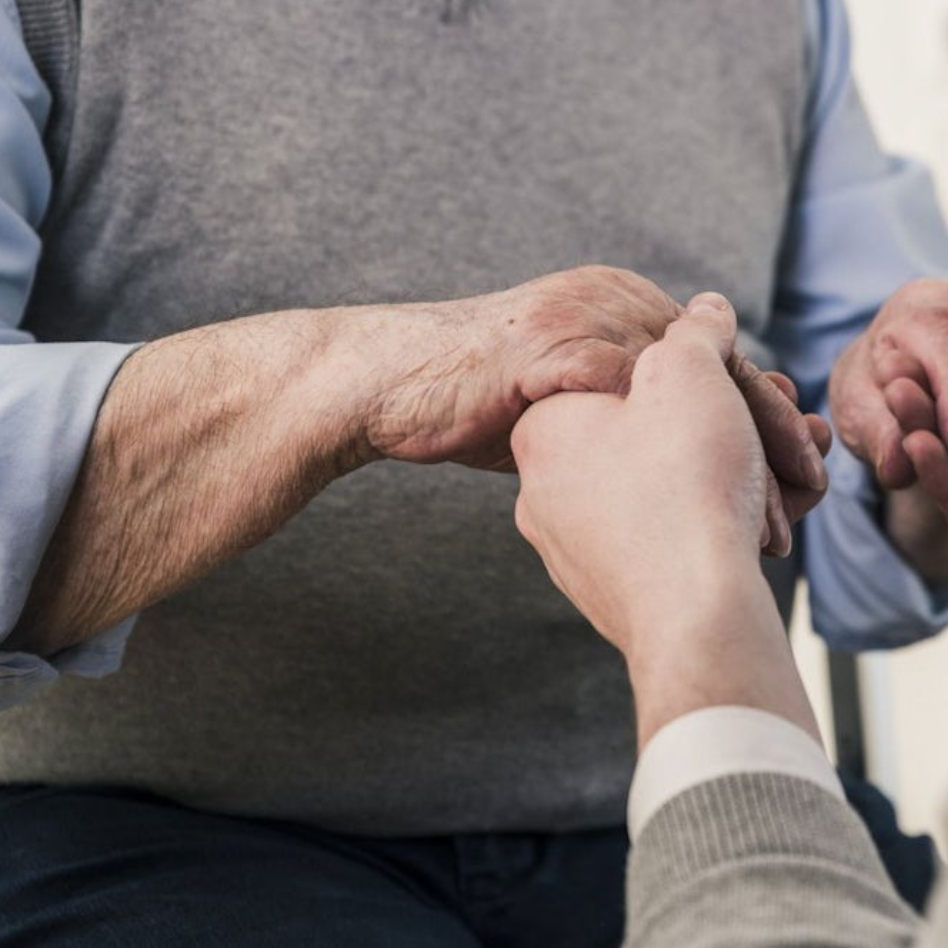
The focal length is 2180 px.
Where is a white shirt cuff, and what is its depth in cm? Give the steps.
Position in the image: (723, 757)
Edges: (637, 771), (814, 740)
Size in pixels = √((814 - 637)² + (771 - 740)²) = 180 px
Actual size ≈ 7.0 cm
Distance = focal length · actual size / size in pixels = 2180 · 7.0 / 180 = 84.8 cm
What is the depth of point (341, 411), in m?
1.065
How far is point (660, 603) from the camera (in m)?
0.899
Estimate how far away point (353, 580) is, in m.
1.247
